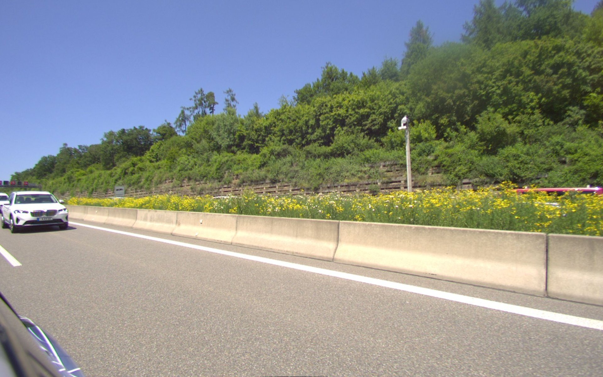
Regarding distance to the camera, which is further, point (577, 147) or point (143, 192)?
point (143, 192)

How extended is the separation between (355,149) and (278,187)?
11.7 m

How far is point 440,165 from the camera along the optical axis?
27.9 metres

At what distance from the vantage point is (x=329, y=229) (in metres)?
6.81

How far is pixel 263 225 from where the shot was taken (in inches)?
323

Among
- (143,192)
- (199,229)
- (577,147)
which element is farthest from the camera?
(143,192)

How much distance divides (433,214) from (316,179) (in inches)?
1196

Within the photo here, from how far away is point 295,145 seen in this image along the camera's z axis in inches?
1805

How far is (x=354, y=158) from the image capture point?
33.8m

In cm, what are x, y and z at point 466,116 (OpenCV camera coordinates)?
(1642, -669, 3026)

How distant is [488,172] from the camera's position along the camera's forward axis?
971 inches

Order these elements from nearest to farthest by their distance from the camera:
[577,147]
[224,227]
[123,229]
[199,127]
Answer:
[224,227] → [123,229] → [577,147] → [199,127]

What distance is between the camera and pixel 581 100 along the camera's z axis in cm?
2812

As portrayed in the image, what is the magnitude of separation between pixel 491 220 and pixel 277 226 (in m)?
4.58

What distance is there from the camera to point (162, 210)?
13.1 meters

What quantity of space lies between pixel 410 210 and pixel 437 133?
1234 inches

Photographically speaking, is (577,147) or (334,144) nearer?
(577,147)

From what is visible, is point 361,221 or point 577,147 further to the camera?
point 577,147

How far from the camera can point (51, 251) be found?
8.39 meters

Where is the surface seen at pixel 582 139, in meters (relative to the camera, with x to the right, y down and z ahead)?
(20.39, -3.34, 22.38)

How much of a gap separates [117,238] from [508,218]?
36.7 ft

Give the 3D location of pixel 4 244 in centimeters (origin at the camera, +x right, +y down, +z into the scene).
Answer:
(-910, 173, 975)

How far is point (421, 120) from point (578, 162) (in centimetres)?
1236
